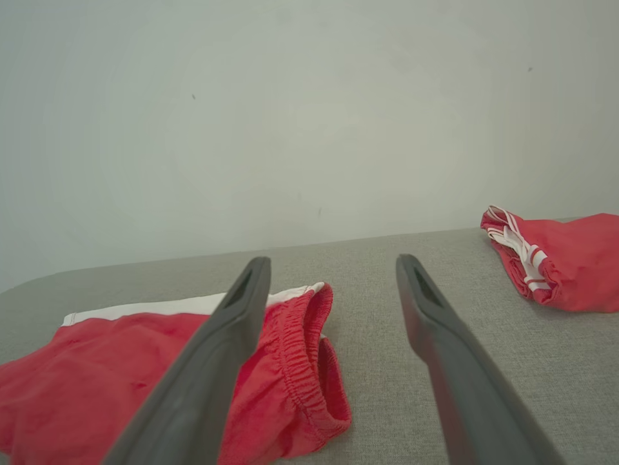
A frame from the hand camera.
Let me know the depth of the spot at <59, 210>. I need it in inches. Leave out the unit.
30.5
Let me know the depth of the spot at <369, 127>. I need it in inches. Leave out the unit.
22.4
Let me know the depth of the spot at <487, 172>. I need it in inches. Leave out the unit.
21.8
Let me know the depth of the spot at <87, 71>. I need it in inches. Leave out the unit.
25.1
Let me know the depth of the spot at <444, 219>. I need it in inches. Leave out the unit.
23.6
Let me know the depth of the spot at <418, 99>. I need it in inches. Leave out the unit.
21.2
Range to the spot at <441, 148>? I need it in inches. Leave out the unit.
21.9
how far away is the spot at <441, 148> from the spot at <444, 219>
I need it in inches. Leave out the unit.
5.3
